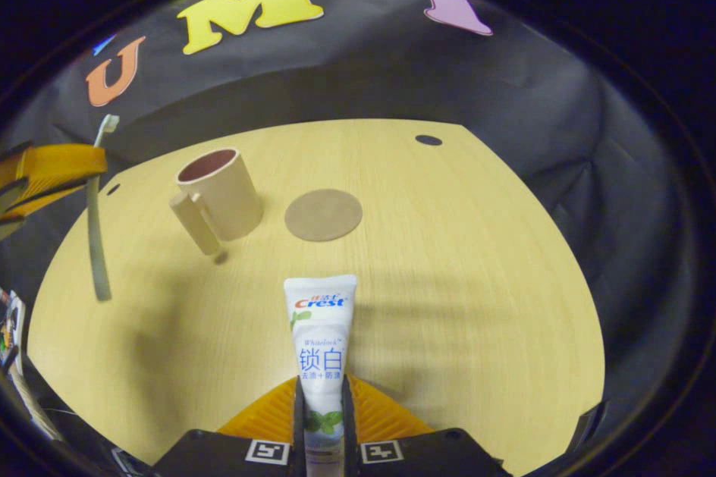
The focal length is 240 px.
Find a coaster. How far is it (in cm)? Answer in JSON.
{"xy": [324, 214], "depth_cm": 28.4}
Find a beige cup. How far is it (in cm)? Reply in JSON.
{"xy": [216, 205], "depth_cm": 23.0}
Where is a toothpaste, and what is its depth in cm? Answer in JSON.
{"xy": [317, 296], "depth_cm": 14.7}
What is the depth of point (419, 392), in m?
0.163
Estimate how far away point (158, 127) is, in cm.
43.8
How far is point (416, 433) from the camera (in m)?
0.074
